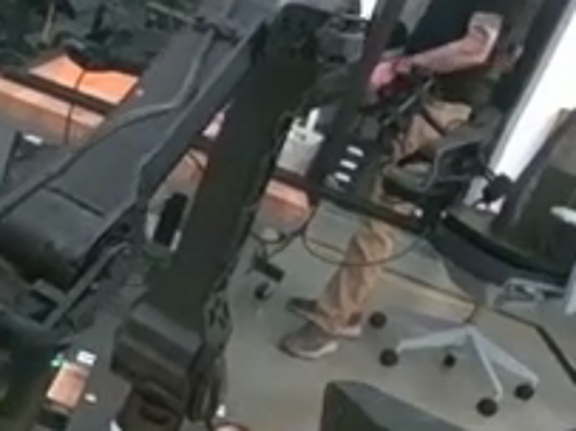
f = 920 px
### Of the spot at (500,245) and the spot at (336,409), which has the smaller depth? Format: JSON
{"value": "spot at (336,409)"}

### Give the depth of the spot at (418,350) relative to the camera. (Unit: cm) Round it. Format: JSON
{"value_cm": 401}

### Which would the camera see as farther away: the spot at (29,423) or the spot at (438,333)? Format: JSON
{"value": "spot at (438,333)"}

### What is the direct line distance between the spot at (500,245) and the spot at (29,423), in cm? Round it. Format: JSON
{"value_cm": 316}

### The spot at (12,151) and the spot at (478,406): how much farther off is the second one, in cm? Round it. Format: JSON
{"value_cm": 156}

